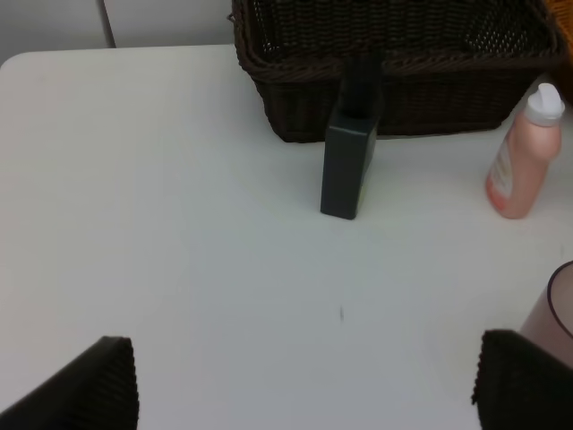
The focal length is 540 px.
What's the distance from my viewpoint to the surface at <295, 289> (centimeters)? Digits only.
43.7
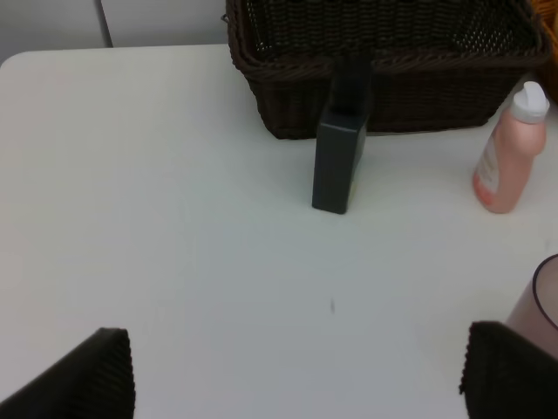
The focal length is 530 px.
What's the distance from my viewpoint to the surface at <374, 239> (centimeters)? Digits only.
46.8
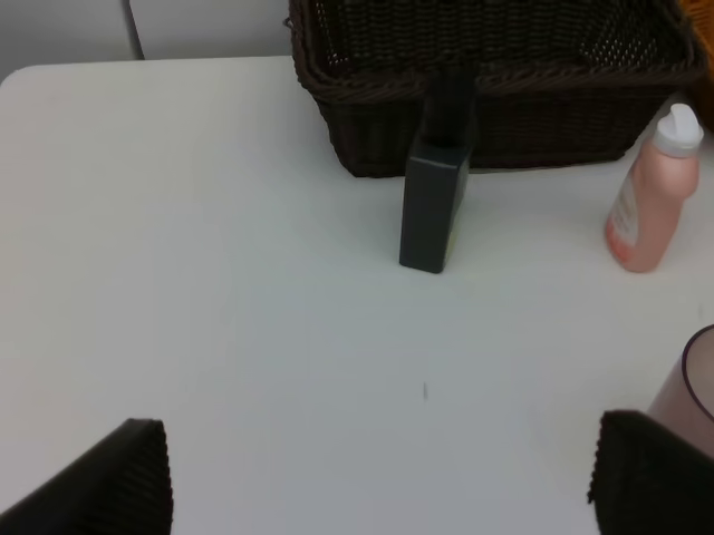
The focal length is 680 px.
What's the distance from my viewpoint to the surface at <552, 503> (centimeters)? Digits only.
37.9
